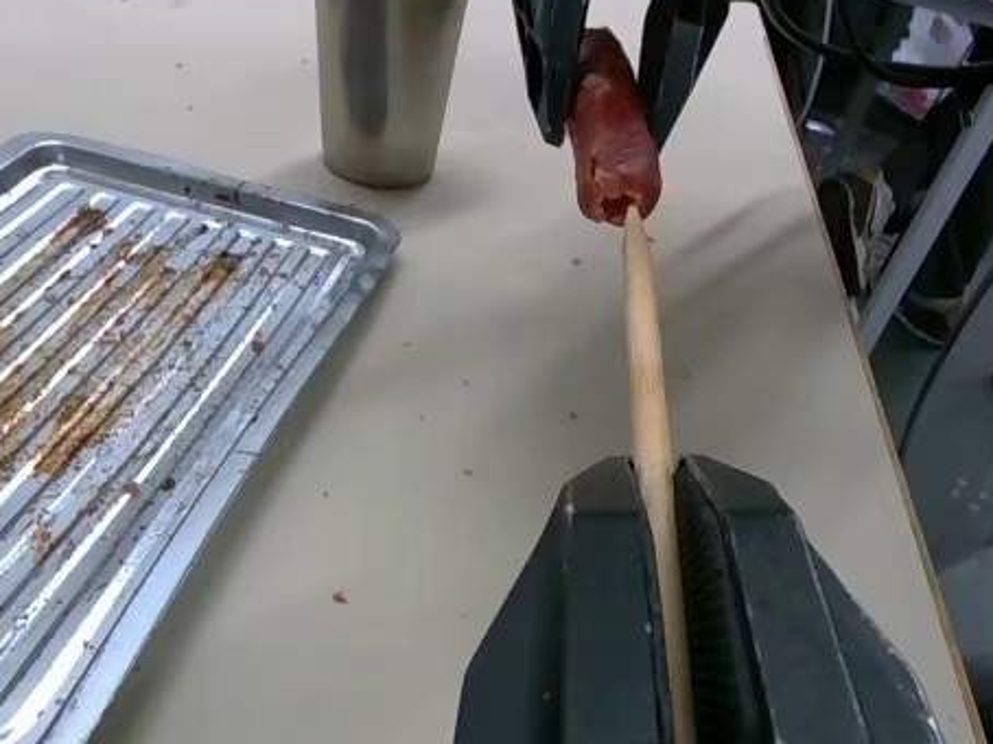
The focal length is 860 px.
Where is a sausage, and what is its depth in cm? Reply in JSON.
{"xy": [617, 154], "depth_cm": 17.2}
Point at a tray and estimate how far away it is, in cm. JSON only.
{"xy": [117, 318], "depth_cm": 25.6}
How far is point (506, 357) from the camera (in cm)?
28.4
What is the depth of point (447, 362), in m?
0.28
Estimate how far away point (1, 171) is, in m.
0.29
